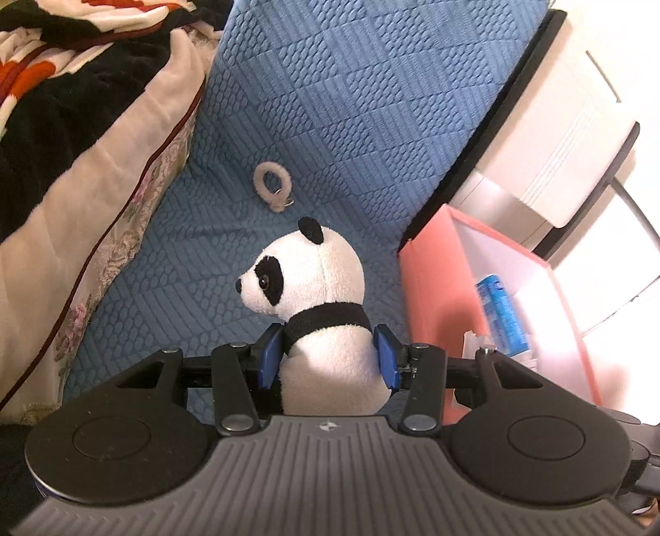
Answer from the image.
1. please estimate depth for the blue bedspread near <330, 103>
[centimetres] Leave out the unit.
36.0
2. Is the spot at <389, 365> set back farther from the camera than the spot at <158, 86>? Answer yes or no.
No
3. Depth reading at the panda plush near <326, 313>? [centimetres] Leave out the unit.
13.1
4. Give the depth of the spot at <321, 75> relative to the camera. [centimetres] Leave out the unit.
33.2
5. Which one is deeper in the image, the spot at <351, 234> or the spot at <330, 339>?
spot at <351, 234>
